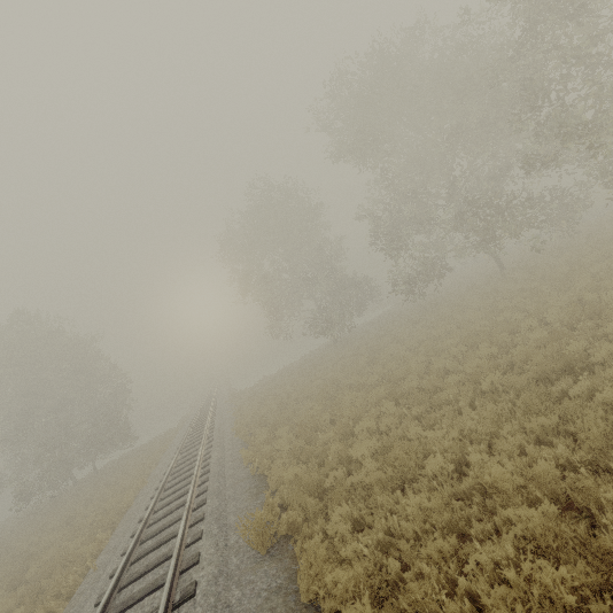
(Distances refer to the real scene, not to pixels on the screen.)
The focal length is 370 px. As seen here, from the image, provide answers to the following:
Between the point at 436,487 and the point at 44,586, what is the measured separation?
43.4 ft

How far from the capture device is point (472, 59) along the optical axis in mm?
21712

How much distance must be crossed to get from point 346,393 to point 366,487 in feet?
26.9

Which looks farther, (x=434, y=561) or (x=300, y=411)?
(x=300, y=411)

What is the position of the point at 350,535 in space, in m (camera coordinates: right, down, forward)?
(0.74, 3.95, 6.57)

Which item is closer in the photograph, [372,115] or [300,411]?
[300,411]

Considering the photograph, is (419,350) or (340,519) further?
(419,350)

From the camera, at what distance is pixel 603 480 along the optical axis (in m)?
5.30

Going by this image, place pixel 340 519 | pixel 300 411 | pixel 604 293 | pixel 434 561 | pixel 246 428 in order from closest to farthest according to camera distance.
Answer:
pixel 434 561 → pixel 340 519 → pixel 604 293 → pixel 300 411 → pixel 246 428

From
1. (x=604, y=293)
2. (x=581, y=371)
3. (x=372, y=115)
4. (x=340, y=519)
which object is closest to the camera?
(x=340, y=519)

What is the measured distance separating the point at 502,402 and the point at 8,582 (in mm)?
18799

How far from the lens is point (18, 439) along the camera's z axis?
2616 cm

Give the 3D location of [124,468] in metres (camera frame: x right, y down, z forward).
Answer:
(-14.40, 12.73, 28.54)

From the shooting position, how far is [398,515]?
684cm

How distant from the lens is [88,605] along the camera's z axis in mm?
8145

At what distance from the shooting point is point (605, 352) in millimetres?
7822

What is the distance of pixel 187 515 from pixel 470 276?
31.1m

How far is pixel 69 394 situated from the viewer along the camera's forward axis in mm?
32396

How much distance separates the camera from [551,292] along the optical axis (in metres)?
15.0

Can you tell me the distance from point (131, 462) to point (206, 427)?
10.1 metres

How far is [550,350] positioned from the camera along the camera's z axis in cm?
946

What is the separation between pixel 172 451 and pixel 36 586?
1067 centimetres

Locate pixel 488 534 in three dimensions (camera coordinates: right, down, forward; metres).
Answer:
(2.61, 3.29, 5.62)
